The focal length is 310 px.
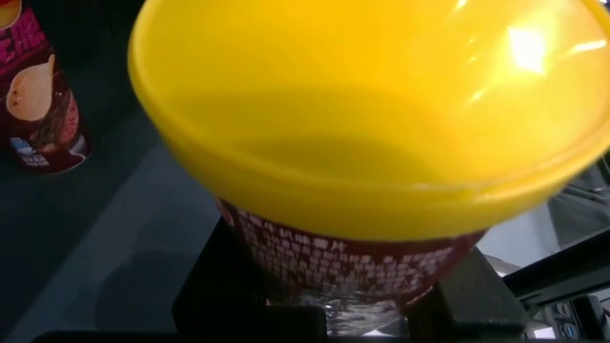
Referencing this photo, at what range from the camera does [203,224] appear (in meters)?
0.300

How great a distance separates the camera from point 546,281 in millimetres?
280

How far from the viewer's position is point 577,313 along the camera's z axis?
0.426 meters

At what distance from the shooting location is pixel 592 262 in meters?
0.245

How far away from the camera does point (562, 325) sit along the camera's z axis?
419 mm
